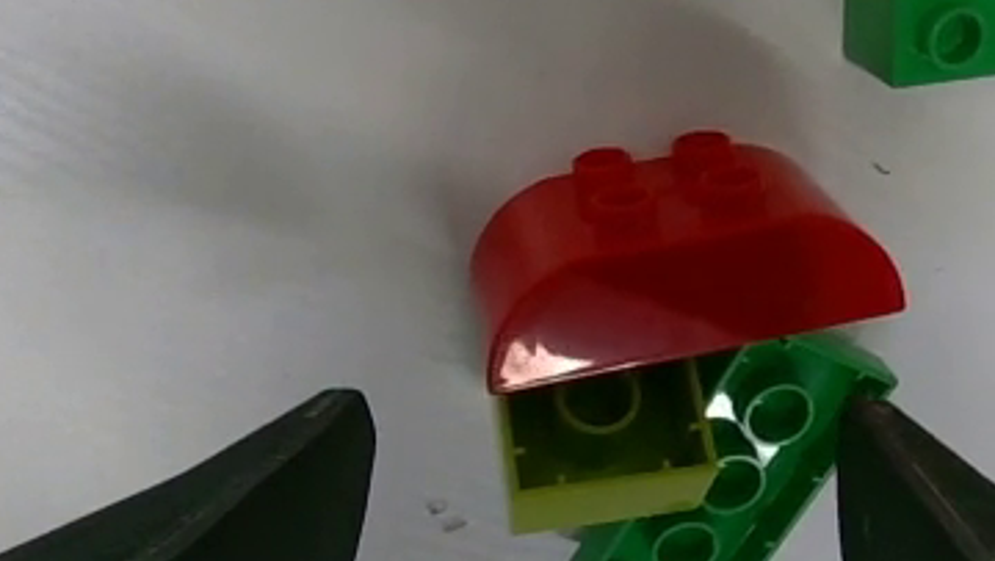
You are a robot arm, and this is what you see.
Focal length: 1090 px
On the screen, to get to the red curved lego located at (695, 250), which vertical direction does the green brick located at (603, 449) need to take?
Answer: Up
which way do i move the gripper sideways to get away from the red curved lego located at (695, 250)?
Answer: Left
